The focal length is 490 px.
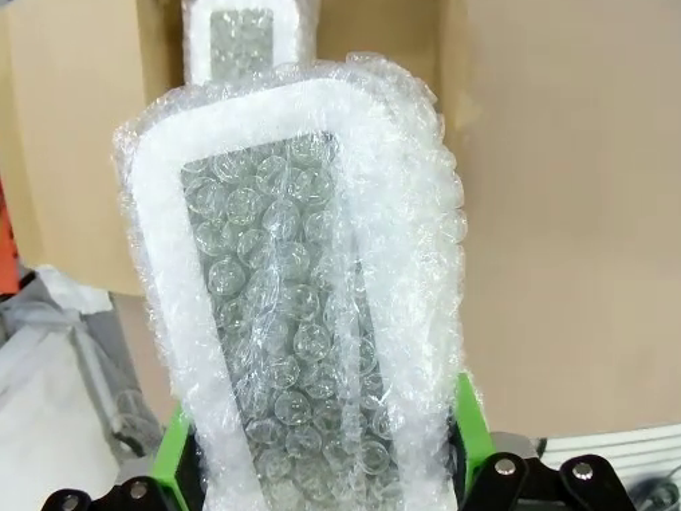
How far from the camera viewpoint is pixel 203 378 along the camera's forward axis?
0.120m

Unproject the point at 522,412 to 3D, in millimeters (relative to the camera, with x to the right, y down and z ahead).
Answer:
(185, 157, 453)

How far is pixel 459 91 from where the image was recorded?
0.269 meters

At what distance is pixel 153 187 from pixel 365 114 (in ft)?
0.177

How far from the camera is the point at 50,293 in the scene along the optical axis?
4.773 feet

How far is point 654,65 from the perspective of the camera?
12.18 inches

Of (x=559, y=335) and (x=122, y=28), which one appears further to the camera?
(x=559, y=335)

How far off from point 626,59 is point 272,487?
14.69 inches

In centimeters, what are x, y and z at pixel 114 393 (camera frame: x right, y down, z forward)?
(-85.9, 52.6, 167.2)

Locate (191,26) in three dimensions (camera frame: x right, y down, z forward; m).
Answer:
(-0.092, -0.144, 0.273)

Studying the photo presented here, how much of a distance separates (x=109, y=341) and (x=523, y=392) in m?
1.536

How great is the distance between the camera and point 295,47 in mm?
281

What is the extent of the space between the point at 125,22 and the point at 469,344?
14.61 inches

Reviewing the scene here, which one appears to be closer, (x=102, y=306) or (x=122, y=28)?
(x=122, y=28)

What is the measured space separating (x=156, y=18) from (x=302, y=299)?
0.245 meters

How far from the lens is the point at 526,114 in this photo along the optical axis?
1.111 ft

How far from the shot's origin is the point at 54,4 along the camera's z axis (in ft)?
0.870

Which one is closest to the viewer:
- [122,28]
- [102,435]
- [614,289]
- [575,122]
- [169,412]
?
[122,28]

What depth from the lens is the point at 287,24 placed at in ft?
0.903

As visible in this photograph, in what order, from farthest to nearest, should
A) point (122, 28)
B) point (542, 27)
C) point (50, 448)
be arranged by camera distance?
point (50, 448) → point (542, 27) → point (122, 28)

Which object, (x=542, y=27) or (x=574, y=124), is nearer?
(x=542, y=27)

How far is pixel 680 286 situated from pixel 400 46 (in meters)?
0.335

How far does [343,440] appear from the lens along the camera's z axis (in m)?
0.124
